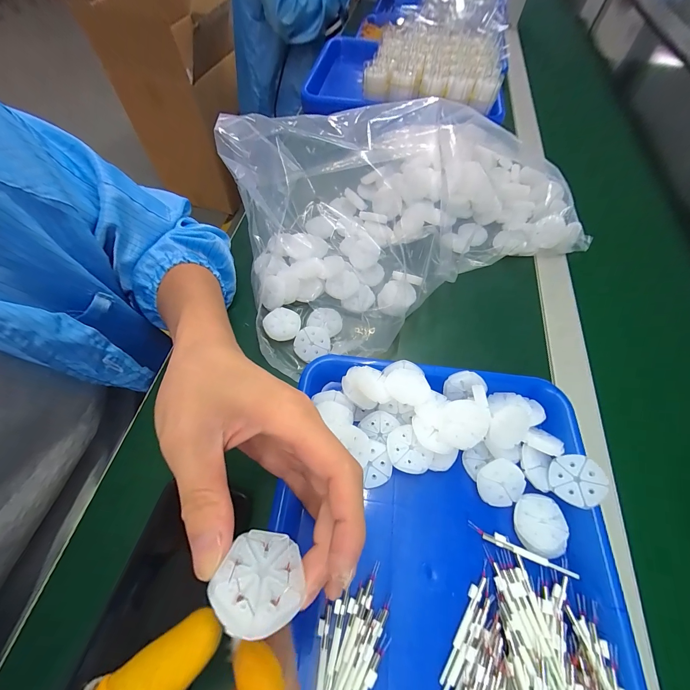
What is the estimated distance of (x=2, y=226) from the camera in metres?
0.20

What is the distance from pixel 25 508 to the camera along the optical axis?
251 mm

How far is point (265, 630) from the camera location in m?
0.12

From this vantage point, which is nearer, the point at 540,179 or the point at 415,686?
the point at 415,686

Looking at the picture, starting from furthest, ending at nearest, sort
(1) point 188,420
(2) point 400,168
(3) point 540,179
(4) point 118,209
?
1. (2) point 400,168
2. (3) point 540,179
3. (4) point 118,209
4. (1) point 188,420

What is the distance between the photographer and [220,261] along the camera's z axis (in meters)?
0.32

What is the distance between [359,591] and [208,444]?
0.553 ft

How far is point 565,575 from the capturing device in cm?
23.3

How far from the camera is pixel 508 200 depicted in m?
0.41

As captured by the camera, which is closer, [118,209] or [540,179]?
[118,209]

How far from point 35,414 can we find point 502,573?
0.38m

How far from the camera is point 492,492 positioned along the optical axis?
25.6 cm

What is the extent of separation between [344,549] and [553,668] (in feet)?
0.64

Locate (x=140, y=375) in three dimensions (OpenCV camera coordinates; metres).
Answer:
(-0.201, 0.030, 0.305)

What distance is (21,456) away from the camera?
243 mm

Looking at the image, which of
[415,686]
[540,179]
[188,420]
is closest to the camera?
[188,420]

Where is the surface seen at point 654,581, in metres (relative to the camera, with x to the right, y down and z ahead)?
(0.694, 0.529, 0.698)

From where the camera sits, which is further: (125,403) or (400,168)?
(400,168)

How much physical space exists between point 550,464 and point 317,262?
12.03 inches

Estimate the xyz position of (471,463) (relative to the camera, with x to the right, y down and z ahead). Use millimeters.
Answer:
(110, 103, 270)

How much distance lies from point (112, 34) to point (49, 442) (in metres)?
1.38

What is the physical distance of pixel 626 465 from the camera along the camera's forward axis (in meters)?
0.78

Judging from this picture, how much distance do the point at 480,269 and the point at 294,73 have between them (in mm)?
921
